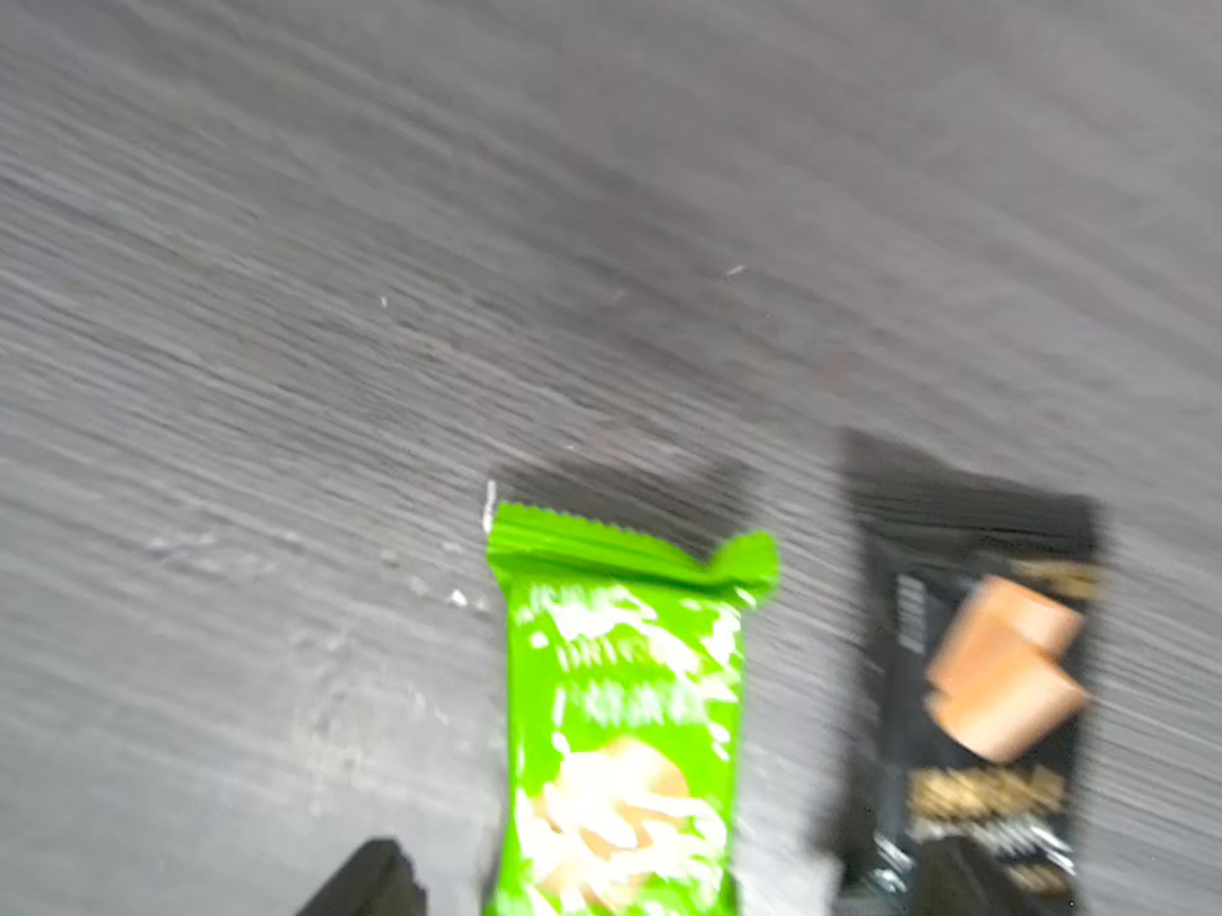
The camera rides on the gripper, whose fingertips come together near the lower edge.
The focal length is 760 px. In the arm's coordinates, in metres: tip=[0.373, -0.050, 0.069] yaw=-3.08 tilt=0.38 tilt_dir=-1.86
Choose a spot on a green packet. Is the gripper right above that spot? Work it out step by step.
Green packet: at (621, 619)
Where the gripper would land: (611, 725)
Error right in the image ≈ 0.002 m
Error up in the image ≈ 0.019 m
Image right, in the arm's axes = (cos(yaw), sin(yaw)) = (cos(-3.08), sin(-3.08)) = (-0.998, -0.062)
Image up, in the arm's axes = (-sin(yaw), cos(yaw)) = (0.062, -0.998)
Move = error right · image right + error up · image up = 0.002 · (-0.998, -0.062) + 0.019 · (0.062, -0.998) = (-0.001, -0.019) m
Target = tip + move = (0.373, -0.050) + (-0.001, -0.019) = (0.372, -0.069) m
Length of the move = √((-0.001)² + (-0.019)²) = 0.019 m
Lined up (within 0.02 m)? 0.019 < 0.02, so yes
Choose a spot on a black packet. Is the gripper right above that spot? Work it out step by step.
Black packet: at (960, 530)
Where the gripper would land: (611, 725)
Error right in the image ≈ 0.070 m
Error up in the image ≈ 0.031 m
Image right, in the arm's axes = (cos(yaw), sin(yaw)) = (cos(-3.08), sin(-3.08)) = (-0.998, -0.062)
Image up, in the arm's axes = (-sin(yaw), cos(yaw)) = (0.062, -0.998)
Move = error right · image right + error up · image up = 0.070 · (-0.998, -0.062) + 0.031 · (0.062, -0.998) = (-0.068, -0.035) m
Target = tip + move = (0.373, -0.050) + (-0.068, -0.035) = (0.305, -0.085) m
Length of the move = √((-0.068)² + (-0.035)²) = 0.076 m
Lined up (within 0.02 m)? 0.076 ≥ 0.02, so no
